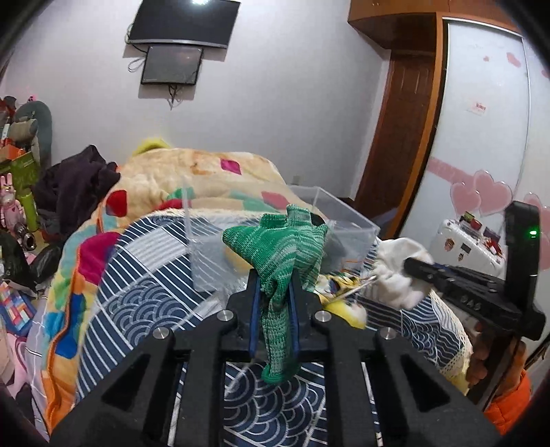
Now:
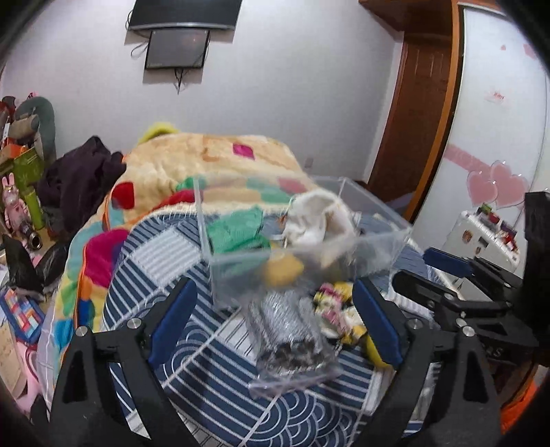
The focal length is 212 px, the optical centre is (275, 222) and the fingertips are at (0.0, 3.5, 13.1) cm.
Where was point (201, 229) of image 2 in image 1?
[187, 228]
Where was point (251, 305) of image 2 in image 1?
[226, 288]
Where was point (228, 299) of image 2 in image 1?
[206, 284]
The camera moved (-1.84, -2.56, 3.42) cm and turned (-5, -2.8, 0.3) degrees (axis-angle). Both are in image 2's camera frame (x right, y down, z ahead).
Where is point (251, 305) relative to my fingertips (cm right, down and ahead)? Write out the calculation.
Match in image 1: (226, 288)
Lens distortion: small
Without the rotation = (226, 288) rotated by (5, 2.8, -0.3) degrees = (238, 268)
Shift in y = 268 - 305 = -37 px
Pixels from centre = 268 - 222 = 46 px
Depth = (focal length * move down - pixels from centre * move ahead) / shift = (212 * (-2.56) - 46 * 3.42) / (-37) = (-542.72 - 157.32) / (-37) = -700.04 / (-37) = 18.9 cm
Right of the camera: about -2.2 cm
Down from the camera: about 7.9 cm
Offset = (right, down, depth) - fingertips = (-2.2, 7.9, 18.9) - (0.0, 3.5, 13.1) = (-2.2, 4.4, 5.8) cm
Between the fingers? no
